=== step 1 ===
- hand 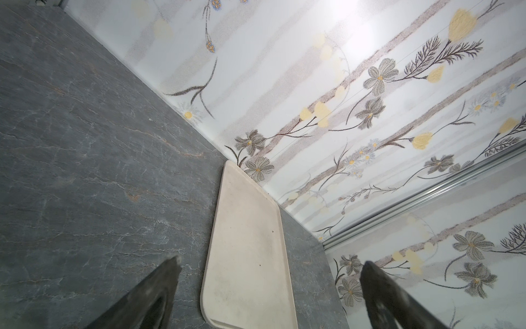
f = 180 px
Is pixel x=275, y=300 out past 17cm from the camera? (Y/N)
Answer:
Y
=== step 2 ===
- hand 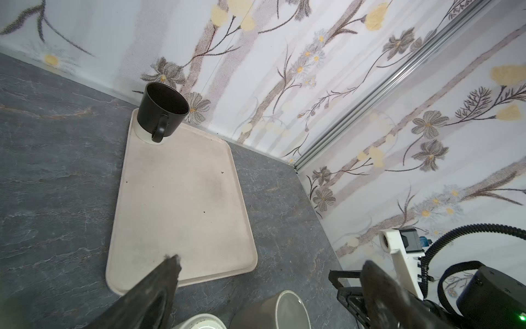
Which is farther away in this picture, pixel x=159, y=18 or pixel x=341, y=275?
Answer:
pixel x=159, y=18
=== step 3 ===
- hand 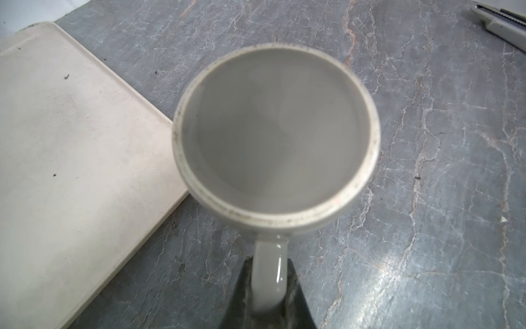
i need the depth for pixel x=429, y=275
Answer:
14.3cm
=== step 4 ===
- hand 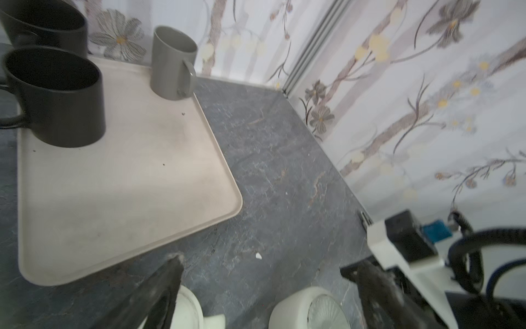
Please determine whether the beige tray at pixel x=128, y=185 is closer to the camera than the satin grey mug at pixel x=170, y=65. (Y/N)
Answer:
Y
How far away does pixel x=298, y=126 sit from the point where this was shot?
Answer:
68.3cm
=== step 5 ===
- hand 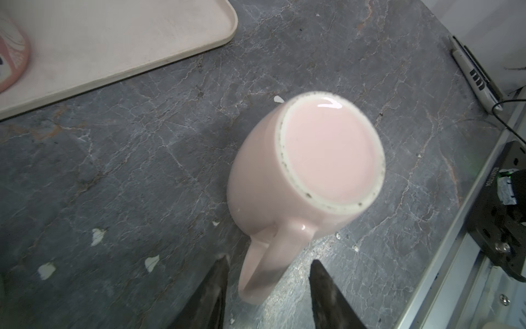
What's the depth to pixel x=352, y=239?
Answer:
17.9cm
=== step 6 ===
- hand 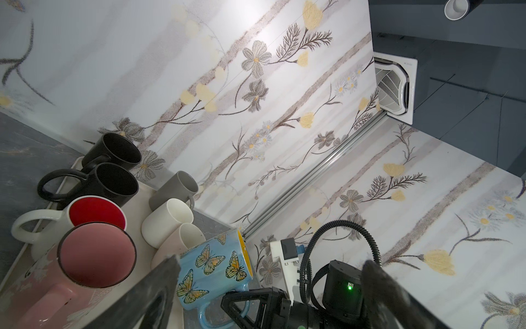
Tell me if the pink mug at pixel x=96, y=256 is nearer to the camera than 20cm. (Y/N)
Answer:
N
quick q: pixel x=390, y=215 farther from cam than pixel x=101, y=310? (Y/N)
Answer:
Y
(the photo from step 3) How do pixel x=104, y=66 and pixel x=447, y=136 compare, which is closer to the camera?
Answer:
pixel x=447, y=136
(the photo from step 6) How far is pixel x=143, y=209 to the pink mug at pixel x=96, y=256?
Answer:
25.7cm
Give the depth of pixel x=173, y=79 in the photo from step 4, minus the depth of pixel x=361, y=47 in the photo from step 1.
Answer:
-11.5cm
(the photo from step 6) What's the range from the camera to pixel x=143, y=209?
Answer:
49.2cm
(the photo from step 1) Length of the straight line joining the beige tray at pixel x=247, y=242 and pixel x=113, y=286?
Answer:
26.8cm
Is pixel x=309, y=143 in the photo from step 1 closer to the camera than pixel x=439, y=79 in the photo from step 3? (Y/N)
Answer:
N
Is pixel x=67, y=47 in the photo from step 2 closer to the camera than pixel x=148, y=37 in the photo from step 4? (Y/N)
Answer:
Y
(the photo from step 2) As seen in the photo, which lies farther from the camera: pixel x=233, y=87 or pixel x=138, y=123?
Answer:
pixel x=233, y=87
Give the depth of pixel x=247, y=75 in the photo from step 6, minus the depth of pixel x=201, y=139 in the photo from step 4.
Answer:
18.9cm
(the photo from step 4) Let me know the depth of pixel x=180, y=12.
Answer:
44.2cm
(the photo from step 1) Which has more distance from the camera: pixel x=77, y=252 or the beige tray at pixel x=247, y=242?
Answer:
the beige tray at pixel x=247, y=242
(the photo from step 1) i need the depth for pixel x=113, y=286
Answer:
20.9cm
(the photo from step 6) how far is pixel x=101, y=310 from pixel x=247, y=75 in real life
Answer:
59.9cm
